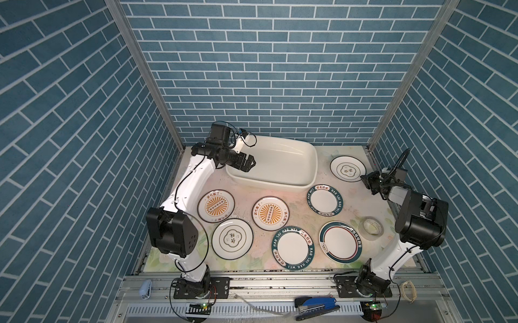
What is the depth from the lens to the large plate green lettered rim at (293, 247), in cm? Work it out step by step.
Edges: (272, 247), (314, 247)
Real size ≈ 18.0 cm
Size in the image = 314 - 272 = 42 px
Focal length ≈ 200 px
Depth = focal length * real size / size in the image = 200 * 18.0 / 42 = 85.7 cm
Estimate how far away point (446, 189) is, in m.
0.745
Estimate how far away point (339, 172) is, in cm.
103.6
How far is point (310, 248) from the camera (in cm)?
83.8
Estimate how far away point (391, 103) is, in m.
1.040
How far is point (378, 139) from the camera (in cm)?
120.5
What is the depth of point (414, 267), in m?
0.821
